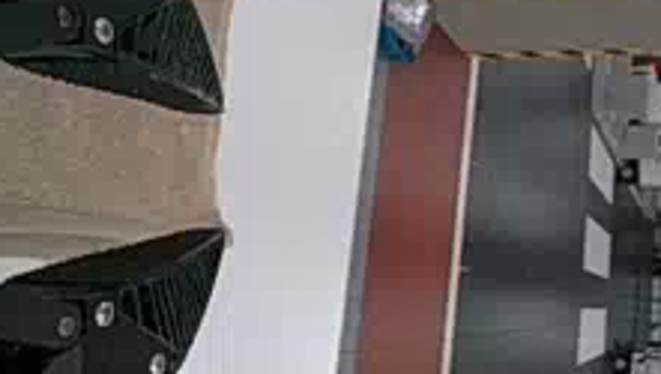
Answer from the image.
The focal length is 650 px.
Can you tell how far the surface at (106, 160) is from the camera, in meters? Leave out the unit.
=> 0.312
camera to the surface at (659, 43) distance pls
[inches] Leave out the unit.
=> 96.3
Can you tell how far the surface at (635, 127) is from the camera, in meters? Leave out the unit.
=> 7.936
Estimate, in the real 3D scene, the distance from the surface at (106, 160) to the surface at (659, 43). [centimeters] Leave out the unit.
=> 263.3
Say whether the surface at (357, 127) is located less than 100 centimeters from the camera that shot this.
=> Yes.
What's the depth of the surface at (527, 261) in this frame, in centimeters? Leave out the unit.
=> 431.0
